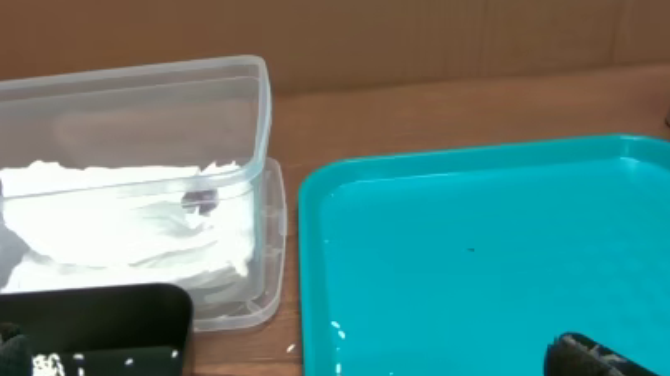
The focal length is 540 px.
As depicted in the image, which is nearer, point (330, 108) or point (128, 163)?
point (128, 163)

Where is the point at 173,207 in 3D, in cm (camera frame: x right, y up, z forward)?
(-8.6, -1.0, 27.9)

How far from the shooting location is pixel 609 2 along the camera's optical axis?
0.58 meters

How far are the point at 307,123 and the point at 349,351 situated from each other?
0.30 metres

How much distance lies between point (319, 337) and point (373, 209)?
0.430ft

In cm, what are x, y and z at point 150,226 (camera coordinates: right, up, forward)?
(-10.1, -2.1, 28.8)

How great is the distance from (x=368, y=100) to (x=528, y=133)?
169 mm

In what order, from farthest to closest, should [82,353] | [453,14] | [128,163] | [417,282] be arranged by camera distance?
[453,14], [128,163], [417,282], [82,353]

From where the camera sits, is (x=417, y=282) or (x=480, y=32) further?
(x=480, y=32)

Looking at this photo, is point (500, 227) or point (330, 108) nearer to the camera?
point (500, 227)

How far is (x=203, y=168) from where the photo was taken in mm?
469

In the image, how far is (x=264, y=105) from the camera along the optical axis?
13.44 inches

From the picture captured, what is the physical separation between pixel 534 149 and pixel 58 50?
51.0 cm

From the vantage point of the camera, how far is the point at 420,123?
0.54m

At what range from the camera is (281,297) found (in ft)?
1.12

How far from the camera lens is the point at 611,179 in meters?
0.43

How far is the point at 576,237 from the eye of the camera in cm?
37.5

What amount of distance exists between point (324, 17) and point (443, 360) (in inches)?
15.55

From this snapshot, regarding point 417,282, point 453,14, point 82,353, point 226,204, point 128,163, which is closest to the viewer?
point 226,204

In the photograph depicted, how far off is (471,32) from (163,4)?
0.33 meters

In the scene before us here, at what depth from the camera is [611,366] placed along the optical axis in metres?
0.08

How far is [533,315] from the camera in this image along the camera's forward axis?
320mm

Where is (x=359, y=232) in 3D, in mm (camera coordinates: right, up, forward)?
(16, -32, 392)
